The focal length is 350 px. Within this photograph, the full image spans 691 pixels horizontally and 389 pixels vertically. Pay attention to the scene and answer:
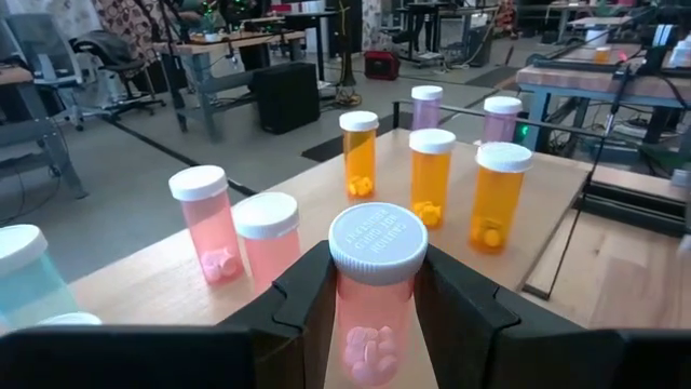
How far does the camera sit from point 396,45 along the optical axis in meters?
5.28

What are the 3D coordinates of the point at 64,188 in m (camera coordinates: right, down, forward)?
(-1.966, -0.061, 2.397)

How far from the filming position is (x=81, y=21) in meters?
2.91

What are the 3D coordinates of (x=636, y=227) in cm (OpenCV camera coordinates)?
(38.6, 4.0, 46.2)

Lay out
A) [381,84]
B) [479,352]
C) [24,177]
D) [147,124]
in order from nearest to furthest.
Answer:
[479,352] → [24,177] → [147,124] → [381,84]

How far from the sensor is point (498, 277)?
0.19 m

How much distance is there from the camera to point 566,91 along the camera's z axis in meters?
1.33

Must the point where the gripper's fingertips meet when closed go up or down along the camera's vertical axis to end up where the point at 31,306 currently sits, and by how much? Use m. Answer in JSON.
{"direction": "down", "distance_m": 0.024}

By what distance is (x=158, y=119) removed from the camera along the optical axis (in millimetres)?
3657

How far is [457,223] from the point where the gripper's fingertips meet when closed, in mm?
140

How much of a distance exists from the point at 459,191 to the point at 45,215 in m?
2.66

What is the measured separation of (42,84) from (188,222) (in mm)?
3665

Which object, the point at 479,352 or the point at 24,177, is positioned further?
the point at 24,177

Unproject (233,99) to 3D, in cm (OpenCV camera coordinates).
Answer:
(-102.9, -87.8, 314.8)

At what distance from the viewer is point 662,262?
0.40m

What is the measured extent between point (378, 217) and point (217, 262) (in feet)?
0.41

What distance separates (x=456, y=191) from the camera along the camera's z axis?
27.1 centimetres

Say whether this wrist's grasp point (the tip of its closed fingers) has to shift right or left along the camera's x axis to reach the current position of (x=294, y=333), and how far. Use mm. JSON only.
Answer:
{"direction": "left", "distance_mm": 19}

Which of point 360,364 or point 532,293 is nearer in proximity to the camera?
point 360,364

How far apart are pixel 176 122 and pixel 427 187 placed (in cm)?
386.1

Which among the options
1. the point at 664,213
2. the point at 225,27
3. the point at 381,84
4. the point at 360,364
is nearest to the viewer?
the point at 360,364

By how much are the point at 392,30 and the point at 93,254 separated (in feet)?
15.35

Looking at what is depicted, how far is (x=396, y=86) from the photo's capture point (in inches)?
173.24

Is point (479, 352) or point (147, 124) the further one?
point (147, 124)

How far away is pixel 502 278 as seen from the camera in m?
0.19

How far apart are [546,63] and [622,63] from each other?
0.831 ft

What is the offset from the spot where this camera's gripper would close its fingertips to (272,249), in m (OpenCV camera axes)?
(-0.041, 0.002, 0.036)
